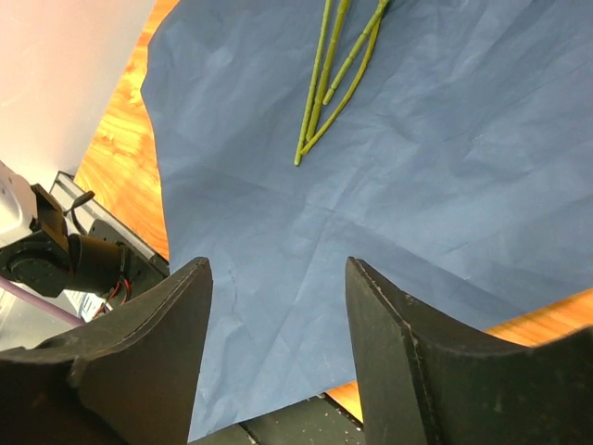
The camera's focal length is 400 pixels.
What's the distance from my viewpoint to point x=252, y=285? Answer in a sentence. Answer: From the lens, point x=252, y=285 is about 33.9 centimeters away.
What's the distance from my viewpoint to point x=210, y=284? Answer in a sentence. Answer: From the lens, point x=210, y=284 is about 14.6 centimeters away.
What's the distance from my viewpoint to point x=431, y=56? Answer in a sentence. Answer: From the lens, point x=431, y=56 is about 30.6 centimeters away.
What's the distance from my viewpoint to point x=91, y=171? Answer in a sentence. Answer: From the lens, point x=91, y=171 is about 59.9 centimeters away.
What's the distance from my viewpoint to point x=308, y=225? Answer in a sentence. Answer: From the lens, point x=308, y=225 is about 33.1 centimeters away.
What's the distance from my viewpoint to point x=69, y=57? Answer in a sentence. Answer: From the lens, point x=69, y=57 is about 61.2 centimeters away.
